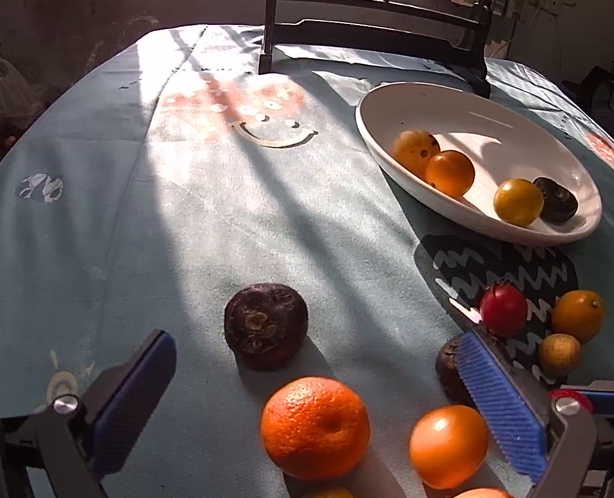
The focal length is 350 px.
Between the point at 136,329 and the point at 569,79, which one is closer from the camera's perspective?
the point at 136,329

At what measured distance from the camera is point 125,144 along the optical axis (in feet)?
0.88

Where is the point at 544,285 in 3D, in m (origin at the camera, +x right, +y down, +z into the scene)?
(0.175, 0.029, 0.217)

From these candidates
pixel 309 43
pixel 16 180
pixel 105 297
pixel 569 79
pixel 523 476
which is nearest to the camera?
pixel 523 476

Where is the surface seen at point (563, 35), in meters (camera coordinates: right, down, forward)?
(1.021, -0.837, 0.916)

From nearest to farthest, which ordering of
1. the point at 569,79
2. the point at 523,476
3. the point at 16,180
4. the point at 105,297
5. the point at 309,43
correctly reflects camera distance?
the point at 523,476
the point at 105,297
the point at 16,180
the point at 309,43
the point at 569,79

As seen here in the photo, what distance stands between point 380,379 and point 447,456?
5.7 cm

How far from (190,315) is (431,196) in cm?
16.7

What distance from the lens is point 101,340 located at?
0.16 metres

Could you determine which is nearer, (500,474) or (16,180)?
(500,474)

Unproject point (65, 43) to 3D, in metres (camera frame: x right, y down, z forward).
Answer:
(-0.851, -0.702, 0.847)

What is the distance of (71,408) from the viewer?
6.4 centimetres

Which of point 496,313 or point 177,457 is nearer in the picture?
point 177,457

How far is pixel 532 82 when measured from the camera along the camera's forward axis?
22.04 inches

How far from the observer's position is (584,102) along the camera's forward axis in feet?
2.92

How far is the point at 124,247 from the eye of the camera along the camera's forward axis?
0.663 ft

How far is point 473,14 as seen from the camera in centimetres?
44.6

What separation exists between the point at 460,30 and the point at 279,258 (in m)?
1.19

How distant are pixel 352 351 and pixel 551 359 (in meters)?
0.12

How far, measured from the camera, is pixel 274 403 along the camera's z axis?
0.418ft

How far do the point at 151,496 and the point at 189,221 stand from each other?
0.17m

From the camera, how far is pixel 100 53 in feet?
2.60
